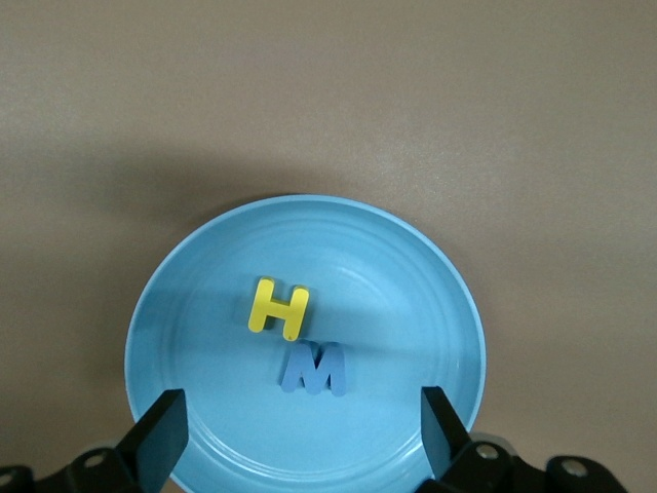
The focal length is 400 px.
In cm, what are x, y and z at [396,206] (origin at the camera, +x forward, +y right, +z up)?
(23.0, 3.8, 2.4)

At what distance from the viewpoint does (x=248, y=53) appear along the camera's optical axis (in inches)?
8.40

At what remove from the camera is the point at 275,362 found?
235 mm

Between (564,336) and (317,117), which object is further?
(564,336)

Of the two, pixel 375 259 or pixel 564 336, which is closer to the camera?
pixel 375 259

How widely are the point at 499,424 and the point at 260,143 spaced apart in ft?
0.750

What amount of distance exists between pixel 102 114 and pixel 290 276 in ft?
0.444

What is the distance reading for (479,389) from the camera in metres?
0.219

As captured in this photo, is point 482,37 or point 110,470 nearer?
point 110,470

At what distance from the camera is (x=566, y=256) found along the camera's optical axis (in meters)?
0.239

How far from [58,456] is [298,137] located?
24.2 cm

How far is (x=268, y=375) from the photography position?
236 mm

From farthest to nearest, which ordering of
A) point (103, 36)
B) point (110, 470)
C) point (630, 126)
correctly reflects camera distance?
point (630, 126)
point (103, 36)
point (110, 470)

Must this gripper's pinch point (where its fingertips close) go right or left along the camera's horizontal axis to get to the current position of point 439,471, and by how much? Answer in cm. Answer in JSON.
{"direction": "right", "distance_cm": 4.4}

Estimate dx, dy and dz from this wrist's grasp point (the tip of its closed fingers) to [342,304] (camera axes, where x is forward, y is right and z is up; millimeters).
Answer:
(68, 17, 27)

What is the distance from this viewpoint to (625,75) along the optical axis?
0.736 feet

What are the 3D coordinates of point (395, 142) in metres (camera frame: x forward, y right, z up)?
(0.224, 0.037, 0.060)

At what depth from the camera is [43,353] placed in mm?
232

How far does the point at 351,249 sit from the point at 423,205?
0.162 feet

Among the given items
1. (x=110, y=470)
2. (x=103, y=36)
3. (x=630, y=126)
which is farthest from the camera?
(x=630, y=126)

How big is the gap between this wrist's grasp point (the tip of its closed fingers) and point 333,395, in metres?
0.083

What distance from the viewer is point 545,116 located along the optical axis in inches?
8.90

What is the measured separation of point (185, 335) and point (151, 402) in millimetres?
41

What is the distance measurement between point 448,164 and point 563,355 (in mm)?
142

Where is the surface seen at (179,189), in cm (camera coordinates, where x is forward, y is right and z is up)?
(22.2, -8.5, 3.3)

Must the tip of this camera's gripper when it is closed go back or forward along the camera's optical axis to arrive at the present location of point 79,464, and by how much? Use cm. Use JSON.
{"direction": "back", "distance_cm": 6.3}

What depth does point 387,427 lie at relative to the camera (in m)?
0.243
